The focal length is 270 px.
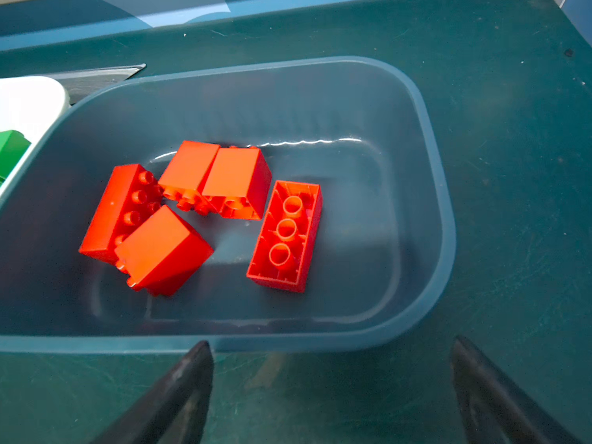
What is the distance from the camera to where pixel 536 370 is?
130 millimetres

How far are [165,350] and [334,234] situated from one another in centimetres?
11.2

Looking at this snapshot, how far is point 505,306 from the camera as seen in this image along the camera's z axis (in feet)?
0.473

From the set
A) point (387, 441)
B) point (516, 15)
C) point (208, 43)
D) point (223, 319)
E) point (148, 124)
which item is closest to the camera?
point (387, 441)

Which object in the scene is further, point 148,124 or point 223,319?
point 148,124

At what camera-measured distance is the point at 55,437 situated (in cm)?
17.3

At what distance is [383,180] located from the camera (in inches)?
7.43

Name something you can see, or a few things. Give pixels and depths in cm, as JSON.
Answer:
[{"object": "red bricks", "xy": [162, 250], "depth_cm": 17.1}, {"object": "blue-grey tub", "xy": [443, 230], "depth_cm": 10.5}]

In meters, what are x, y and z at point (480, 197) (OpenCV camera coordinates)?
(0.131, -0.016, 0.173)

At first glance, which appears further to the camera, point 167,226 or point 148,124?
point 148,124

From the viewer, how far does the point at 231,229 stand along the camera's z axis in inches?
7.98

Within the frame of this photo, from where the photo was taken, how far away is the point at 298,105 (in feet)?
0.644

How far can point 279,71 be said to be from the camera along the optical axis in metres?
0.177

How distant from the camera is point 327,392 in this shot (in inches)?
5.89

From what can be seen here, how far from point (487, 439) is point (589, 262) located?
0.468ft

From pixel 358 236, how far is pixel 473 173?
9.8 cm

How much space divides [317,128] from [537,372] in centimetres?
19.8

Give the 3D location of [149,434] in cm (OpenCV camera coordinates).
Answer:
(-3.5, 4.8, 7.3)
